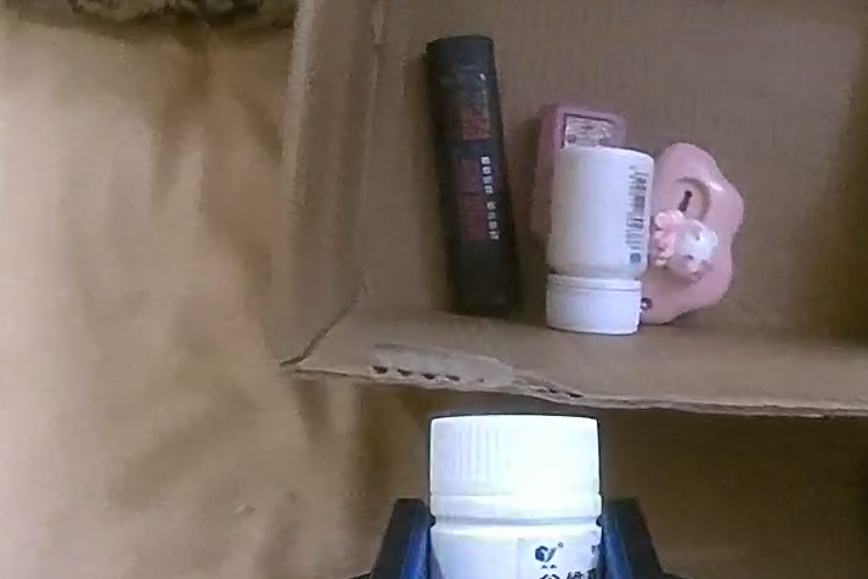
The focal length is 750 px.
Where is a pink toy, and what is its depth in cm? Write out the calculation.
Position in the image: (694, 207)
Endpoints: (685, 313), (703, 149)
Apparent size = √((703 − 685)² + (313 − 149)²) = 165 px
Physical size ≈ 4.8 cm
Depth = focal length × physical size / apparent size = 750 × 4.8 / 165 = 21.8 cm
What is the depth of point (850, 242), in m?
0.225
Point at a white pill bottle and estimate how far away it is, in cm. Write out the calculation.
Position in the image: (512, 482)
Endpoints: (430, 570), (599, 570)
Apparent size = 599 − 430 = 169 px
Physical size ≈ 2.5 cm
Depth = focal length × physical size / apparent size = 750 × 2.5 / 169 = 11.1 cm
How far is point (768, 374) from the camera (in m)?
0.151
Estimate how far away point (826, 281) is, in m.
0.224
